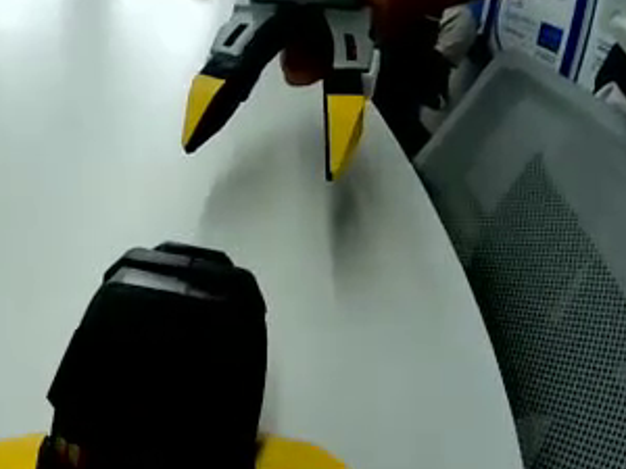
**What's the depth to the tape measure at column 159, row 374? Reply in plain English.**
Roughly 76 millimeters from the viewpoint.

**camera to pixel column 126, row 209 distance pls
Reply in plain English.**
241 millimeters from the camera.

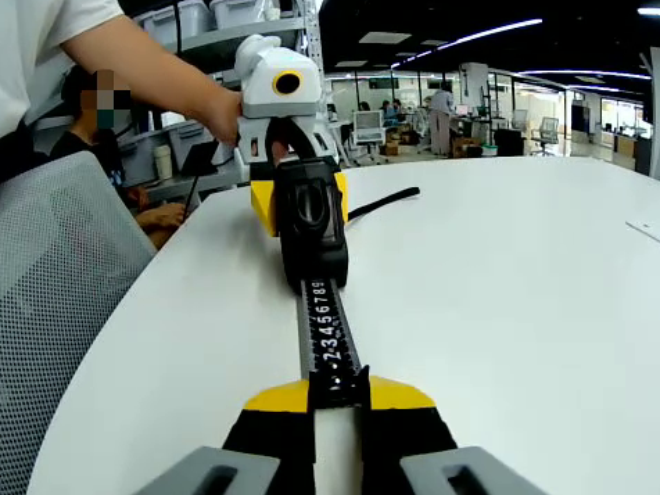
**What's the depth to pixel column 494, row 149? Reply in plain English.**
Roughly 3780 millimeters from the viewpoint.

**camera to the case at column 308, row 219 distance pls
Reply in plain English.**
188 millimeters from the camera.

